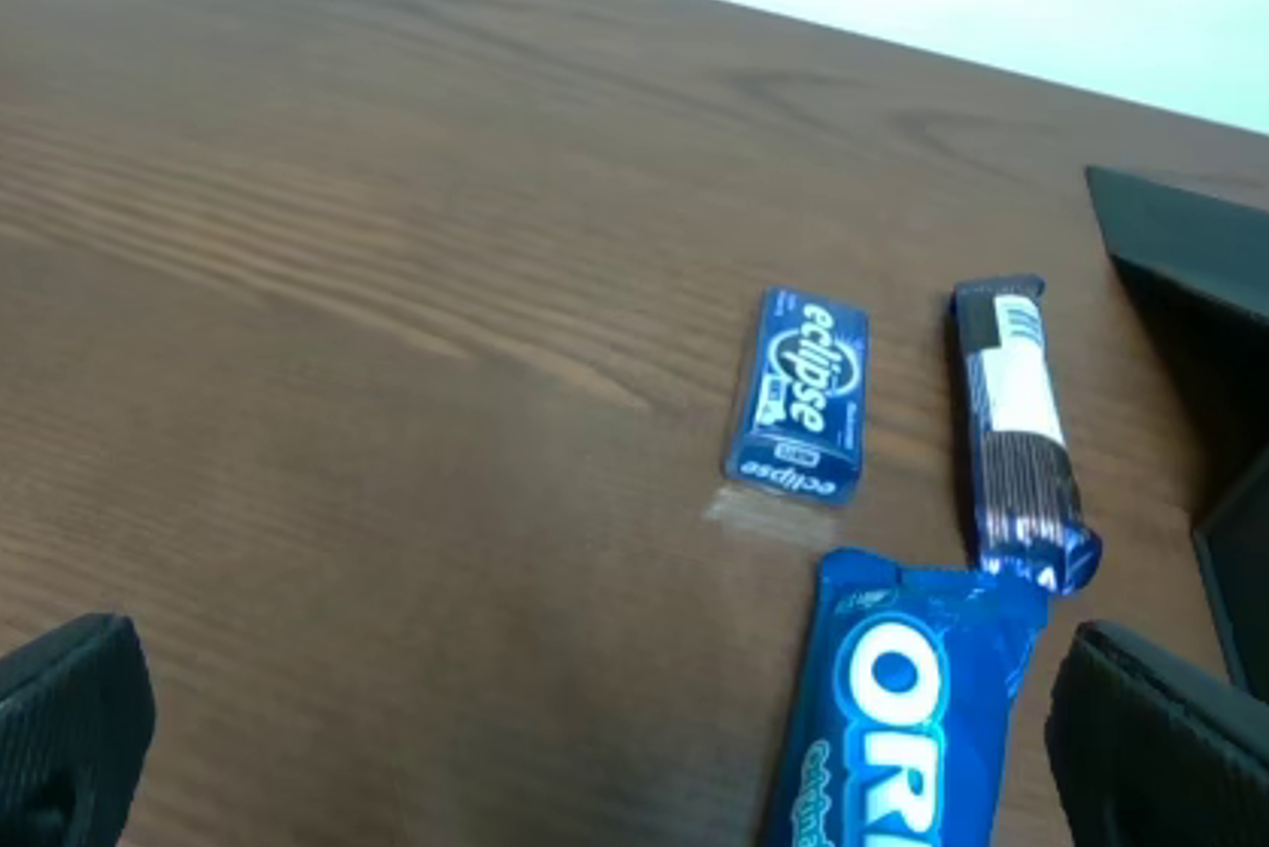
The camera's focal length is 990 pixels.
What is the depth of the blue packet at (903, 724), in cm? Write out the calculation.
Physical size ≈ 4.6 cm
Edge pixels: (797, 701), (1002, 746)
Apparent size = sqrt((1002 - 797)^2 + (746 - 701)^2) = 210 px
Distance = focal length * physical size / apparent size = 990 * 4.6 / 210 = 21.7 cm
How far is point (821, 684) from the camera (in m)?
0.233
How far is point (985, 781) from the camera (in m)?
0.211
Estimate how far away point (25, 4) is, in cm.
46.1
